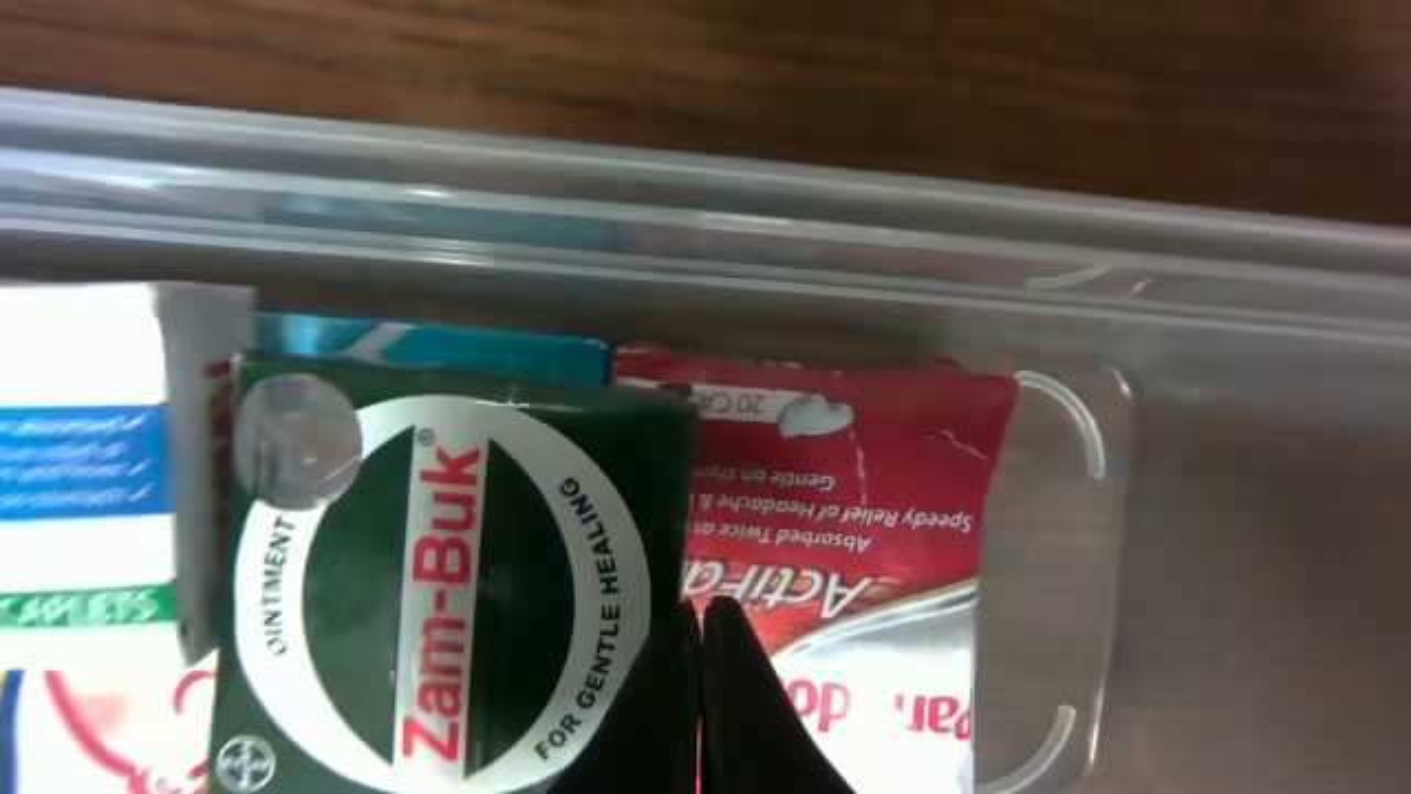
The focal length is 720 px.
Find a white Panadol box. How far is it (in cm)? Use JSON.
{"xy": [115, 349], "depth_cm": 8.8}
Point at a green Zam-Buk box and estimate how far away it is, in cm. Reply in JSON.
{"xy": [453, 620], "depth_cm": 10.3}
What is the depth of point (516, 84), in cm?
14.7
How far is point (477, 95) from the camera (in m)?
0.15
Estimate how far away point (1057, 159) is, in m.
0.16
